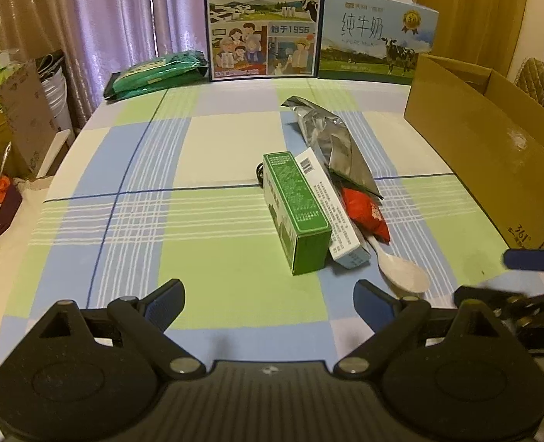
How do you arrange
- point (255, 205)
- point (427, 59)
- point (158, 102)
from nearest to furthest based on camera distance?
point (255, 205) → point (427, 59) → point (158, 102)

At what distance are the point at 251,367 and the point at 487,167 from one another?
0.386 meters

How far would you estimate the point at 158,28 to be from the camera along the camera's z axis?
111.0 cm

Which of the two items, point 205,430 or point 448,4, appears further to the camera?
point 448,4

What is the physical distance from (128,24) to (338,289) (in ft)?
4.999

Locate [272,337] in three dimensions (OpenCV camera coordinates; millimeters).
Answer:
(1, 94, 220)

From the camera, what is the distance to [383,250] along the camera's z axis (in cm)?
27.9

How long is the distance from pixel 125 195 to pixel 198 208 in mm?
101

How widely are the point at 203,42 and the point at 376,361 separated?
154.2cm

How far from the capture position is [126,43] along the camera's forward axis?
44.78 inches

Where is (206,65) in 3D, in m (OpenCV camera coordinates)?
(-0.131, -0.312, 0.508)

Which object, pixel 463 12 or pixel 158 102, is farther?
pixel 463 12

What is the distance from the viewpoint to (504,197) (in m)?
0.275

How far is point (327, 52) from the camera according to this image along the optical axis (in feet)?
1.681

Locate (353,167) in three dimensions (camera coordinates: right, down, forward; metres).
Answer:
(0.088, -0.057, 0.301)

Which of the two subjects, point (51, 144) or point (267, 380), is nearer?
point (267, 380)

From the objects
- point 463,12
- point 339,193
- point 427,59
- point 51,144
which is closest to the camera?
point 339,193

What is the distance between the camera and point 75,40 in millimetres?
990

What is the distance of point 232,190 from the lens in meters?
0.333

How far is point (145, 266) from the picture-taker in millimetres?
260

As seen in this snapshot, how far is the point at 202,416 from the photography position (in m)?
0.045

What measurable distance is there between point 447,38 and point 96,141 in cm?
91.9

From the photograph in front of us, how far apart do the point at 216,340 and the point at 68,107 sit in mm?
1623
